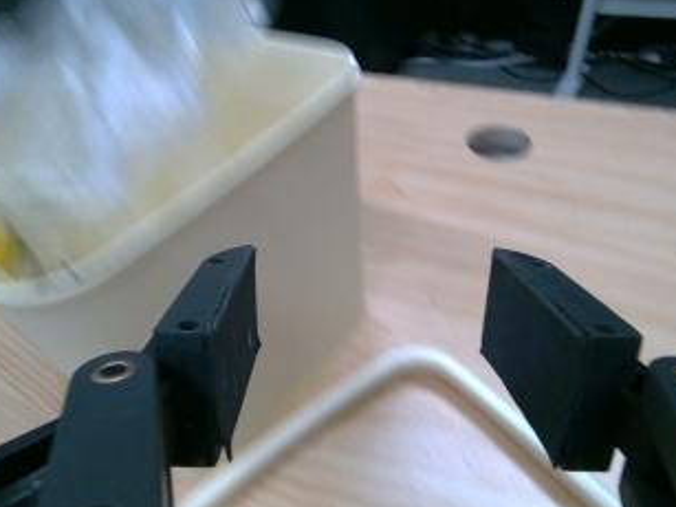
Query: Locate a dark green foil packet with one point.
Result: I can't spot any dark green foil packet.
Query: Locate the bin wall with one point.
Result: (293, 195)
